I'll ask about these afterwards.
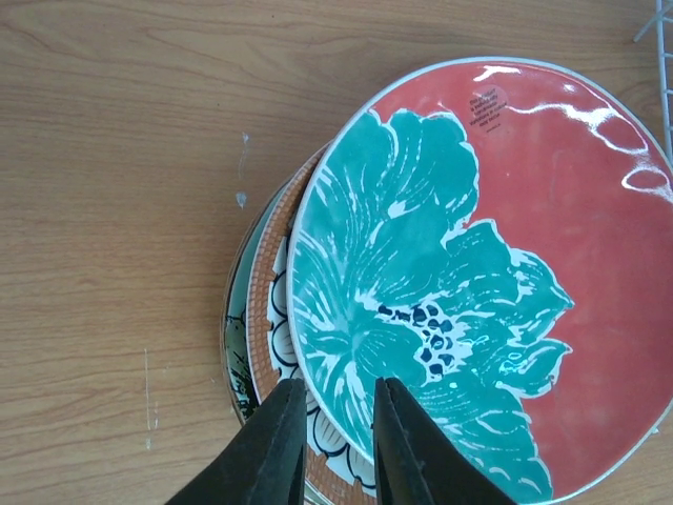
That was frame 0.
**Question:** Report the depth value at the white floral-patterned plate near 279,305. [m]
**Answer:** 0.177

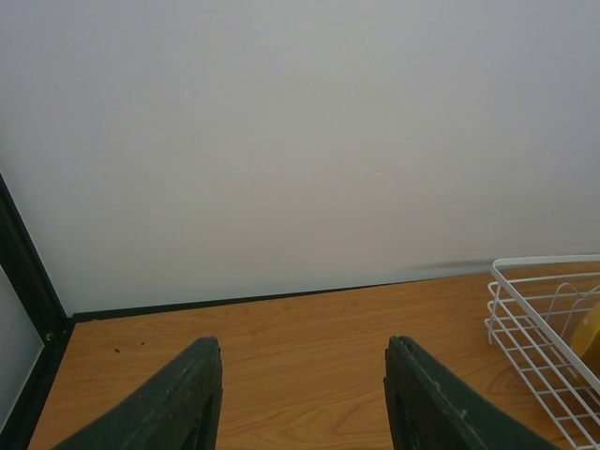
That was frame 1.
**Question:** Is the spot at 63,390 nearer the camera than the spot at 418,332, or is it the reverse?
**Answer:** spot at 63,390

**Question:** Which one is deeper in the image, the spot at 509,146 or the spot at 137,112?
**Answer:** spot at 509,146

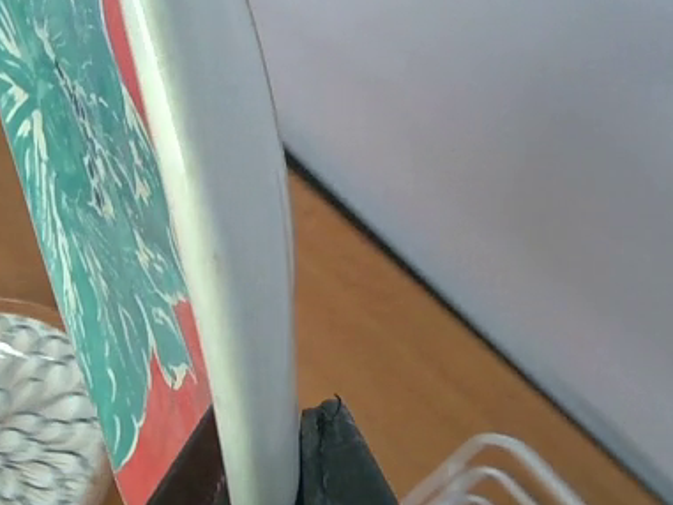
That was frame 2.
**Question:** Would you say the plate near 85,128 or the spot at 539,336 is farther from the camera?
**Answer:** spot at 539,336

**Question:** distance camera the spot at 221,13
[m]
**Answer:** 0.066

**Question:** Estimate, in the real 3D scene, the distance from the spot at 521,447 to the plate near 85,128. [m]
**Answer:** 0.432

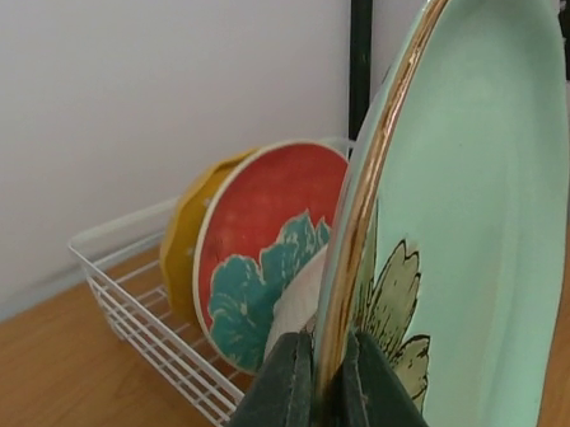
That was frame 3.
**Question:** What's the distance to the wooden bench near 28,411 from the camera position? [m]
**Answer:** 0.467

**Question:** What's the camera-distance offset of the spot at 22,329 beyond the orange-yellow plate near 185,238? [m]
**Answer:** 0.126

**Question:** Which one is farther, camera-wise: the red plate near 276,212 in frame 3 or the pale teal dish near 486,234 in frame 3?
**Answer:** red plate

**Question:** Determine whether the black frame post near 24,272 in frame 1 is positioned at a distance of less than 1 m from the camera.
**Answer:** Yes

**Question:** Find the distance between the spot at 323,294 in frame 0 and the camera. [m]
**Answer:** 0.186

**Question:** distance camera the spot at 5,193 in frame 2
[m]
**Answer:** 0.594

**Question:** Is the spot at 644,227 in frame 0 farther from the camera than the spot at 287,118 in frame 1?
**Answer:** No

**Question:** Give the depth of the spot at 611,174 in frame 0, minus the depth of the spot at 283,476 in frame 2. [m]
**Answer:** 0.137

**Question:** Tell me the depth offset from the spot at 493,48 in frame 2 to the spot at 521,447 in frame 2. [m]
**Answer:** 0.095

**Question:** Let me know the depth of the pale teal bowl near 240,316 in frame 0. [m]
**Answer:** 0.182

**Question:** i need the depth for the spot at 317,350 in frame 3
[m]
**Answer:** 0.083

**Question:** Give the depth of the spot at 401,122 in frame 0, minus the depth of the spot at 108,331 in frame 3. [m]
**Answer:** -0.361

